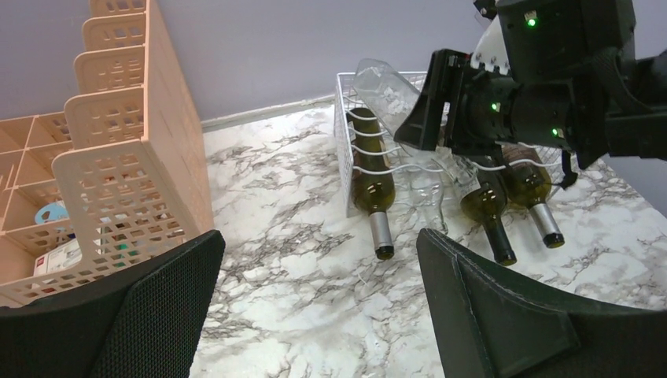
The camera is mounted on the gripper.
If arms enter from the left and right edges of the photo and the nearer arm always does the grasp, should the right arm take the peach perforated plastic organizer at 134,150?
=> no
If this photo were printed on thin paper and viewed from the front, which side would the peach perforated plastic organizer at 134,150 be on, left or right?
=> left
